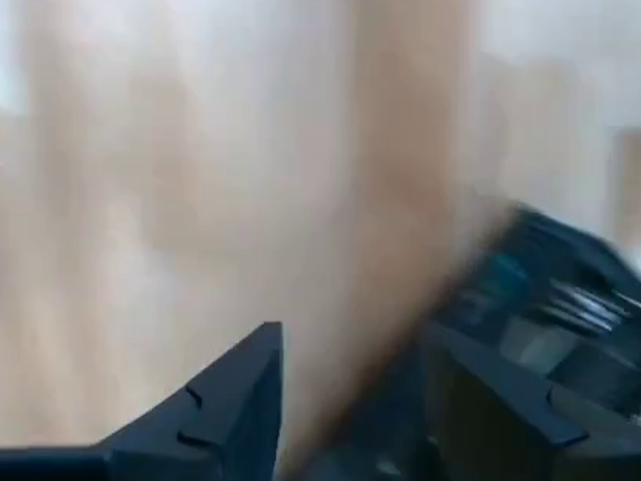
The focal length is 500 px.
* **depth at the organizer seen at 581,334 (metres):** 0.164
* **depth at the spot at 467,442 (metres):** 0.082
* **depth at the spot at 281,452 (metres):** 0.180
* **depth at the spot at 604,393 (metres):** 0.161
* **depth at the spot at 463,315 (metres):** 0.164
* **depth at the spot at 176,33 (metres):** 0.136
